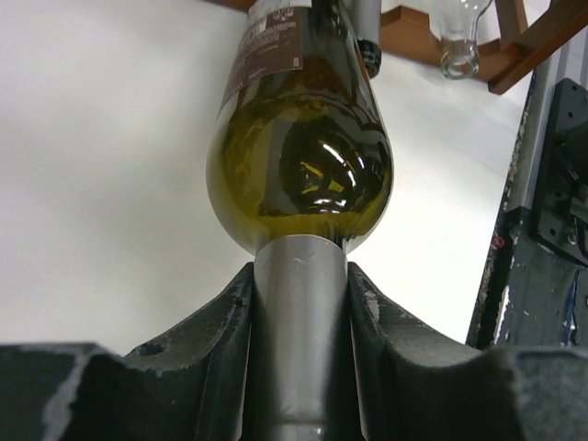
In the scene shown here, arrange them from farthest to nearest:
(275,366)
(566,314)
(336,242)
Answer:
(566,314)
(336,242)
(275,366)

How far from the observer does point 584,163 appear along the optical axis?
330mm

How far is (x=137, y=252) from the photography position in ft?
0.772

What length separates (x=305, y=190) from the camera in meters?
0.129

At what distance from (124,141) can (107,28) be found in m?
0.089

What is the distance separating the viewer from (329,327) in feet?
0.332

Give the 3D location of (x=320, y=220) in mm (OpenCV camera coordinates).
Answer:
(9, 0, 129)

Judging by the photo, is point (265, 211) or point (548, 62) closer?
point (265, 211)

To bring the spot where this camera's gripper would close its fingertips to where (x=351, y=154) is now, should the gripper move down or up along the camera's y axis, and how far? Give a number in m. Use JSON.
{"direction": "up", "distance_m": 0.042}

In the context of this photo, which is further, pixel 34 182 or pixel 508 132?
pixel 508 132

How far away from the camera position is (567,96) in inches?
15.13

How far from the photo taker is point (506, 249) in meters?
0.315

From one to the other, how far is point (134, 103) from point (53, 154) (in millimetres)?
60

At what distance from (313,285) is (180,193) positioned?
16.9 centimetres

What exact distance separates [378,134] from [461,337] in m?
0.193

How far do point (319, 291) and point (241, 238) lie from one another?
0.153 feet

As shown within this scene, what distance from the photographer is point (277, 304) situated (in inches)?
4.13

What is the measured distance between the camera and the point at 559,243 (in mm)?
318

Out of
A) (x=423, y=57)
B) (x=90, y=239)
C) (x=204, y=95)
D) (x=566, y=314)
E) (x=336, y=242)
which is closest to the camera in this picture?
(x=336, y=242)

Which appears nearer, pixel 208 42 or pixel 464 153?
pixel 208 42

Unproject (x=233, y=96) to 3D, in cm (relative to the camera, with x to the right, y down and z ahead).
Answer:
(-2.4, -5.0, 16.1)

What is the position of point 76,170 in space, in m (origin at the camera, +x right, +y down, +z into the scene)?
(-0.130, -0.030, 0.241)

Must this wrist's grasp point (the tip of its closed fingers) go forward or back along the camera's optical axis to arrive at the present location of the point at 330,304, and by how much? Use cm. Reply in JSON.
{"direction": "back", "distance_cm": 4.4}

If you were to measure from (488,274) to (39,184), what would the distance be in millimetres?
314

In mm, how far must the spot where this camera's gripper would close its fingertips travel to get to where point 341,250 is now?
30

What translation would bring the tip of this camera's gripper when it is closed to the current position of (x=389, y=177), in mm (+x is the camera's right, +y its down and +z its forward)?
(33, -35, 1)

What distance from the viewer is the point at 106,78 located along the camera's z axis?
10.49 inches
